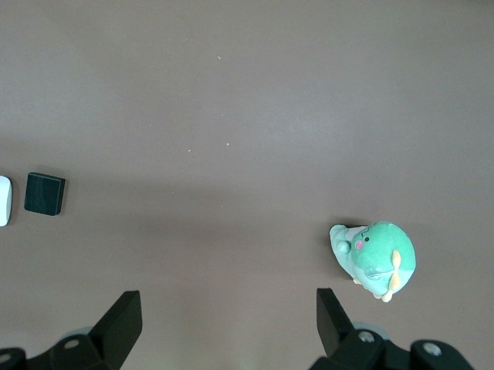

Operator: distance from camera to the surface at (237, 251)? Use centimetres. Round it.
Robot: 66 centimetres from the camera.
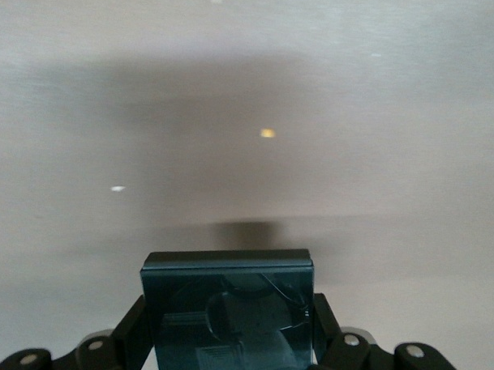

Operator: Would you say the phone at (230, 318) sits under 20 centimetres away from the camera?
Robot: Yes.
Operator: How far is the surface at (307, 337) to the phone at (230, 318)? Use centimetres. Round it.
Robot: Approximately 3 centimetres.
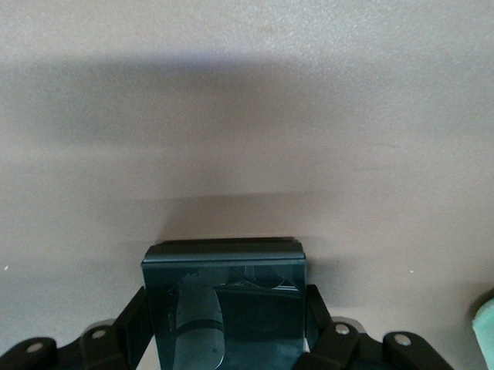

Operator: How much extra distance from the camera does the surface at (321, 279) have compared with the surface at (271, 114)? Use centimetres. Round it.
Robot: 3 centimetres more distance.
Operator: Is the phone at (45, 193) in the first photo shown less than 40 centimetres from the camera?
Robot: No.
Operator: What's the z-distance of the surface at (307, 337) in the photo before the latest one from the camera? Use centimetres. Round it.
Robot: Roughly 13 centimetres.
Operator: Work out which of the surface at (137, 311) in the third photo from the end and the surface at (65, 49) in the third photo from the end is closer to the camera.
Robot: Closer: the surface at (137, 311) in the third photo from the end
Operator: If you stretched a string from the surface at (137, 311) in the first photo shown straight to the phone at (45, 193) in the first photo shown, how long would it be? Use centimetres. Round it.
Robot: Around 62 centimetres, point to point.
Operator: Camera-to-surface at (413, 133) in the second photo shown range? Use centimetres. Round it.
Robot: Looks like 15 centimetres.
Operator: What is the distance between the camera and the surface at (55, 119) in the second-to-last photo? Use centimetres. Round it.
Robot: Its depth is about 16 centimetres.
